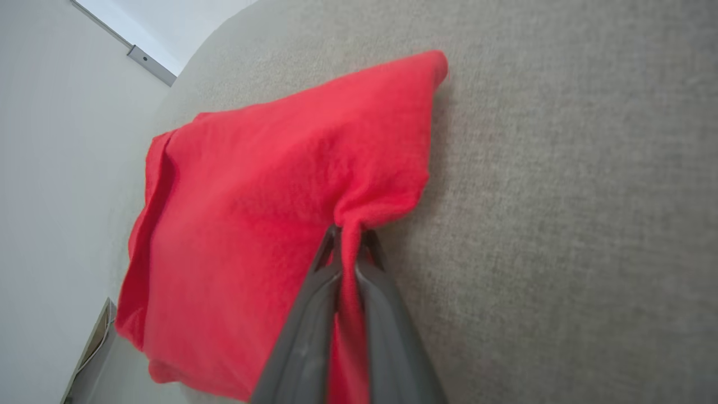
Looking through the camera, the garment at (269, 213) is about 12.0 cm away.
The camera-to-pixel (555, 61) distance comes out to 9.9 cm.
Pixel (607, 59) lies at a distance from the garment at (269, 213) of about 13.8 cm.
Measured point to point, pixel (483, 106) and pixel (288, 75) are 13.5 cm apart.
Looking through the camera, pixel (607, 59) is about 9.0 cm away.
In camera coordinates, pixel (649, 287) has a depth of 6.8 cm.
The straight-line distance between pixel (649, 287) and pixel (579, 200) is 2.8 cm.
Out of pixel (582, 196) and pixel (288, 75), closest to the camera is pixel (582, 196).
